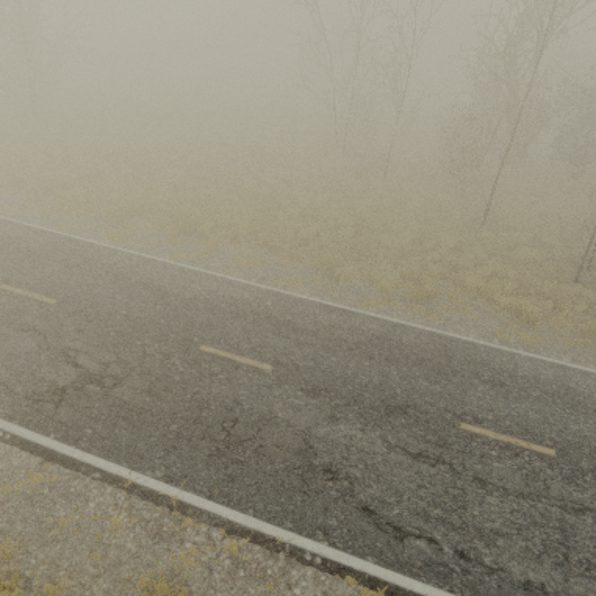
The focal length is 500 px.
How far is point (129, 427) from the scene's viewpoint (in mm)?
9357

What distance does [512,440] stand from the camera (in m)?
10.5

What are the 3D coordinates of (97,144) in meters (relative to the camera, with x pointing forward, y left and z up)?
(24.13, 10.14, 7.76)

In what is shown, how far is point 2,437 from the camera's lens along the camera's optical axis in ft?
29.1

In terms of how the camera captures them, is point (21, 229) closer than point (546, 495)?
No

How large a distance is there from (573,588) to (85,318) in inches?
426

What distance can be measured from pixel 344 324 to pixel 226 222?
23.7ft

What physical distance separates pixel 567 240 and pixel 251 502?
1779 centimetres

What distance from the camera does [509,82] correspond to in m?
18.6

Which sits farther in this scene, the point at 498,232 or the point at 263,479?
the point at 498,232

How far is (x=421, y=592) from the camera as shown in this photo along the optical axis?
7706 mm

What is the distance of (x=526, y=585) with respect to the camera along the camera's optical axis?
26.3ft

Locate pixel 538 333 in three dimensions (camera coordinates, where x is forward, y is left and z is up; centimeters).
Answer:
(1469, -665, -96)

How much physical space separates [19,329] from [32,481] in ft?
14.2

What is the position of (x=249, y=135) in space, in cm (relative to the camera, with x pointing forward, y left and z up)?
(3040, 310, 1012)

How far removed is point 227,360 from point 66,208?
10.5 m

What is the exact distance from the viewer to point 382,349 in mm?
12625

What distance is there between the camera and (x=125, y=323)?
12.0 meters

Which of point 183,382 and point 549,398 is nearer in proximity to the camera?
point 183,382

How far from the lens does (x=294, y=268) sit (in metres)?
16.2

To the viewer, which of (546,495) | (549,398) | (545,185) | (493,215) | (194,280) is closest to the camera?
(546,495)

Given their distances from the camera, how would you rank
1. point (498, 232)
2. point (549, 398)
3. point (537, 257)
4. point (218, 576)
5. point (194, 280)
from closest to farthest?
1. point (218, 576)
2. point (549, 398)
3. point (194, 280)
4. point (537, 257)
5. point (498, 232)
